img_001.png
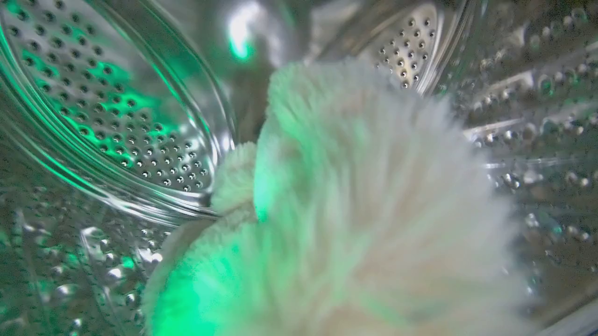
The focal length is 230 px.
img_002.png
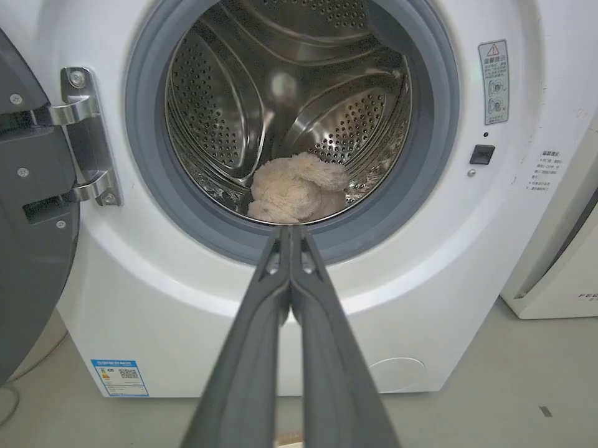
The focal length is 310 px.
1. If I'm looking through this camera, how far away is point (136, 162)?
12.6 inches
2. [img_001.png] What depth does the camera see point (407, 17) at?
11.4 inches
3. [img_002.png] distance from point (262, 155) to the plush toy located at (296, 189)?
11.1 inches
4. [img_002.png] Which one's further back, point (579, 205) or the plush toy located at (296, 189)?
Point (579, 205)
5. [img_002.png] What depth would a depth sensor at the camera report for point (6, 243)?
9.8 inches
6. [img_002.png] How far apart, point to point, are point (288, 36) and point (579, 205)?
27.1 inches
